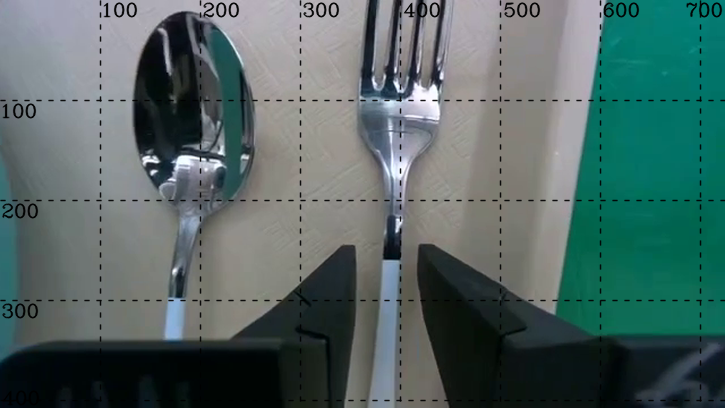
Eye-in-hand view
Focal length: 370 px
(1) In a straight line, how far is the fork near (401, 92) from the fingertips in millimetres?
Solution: approx 52 mm
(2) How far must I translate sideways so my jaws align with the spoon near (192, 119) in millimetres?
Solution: Around 59 mm left.
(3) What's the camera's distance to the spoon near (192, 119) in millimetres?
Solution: 105 mm or so.
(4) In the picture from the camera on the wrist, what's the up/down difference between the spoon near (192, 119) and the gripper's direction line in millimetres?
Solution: Should be 41 mm up.
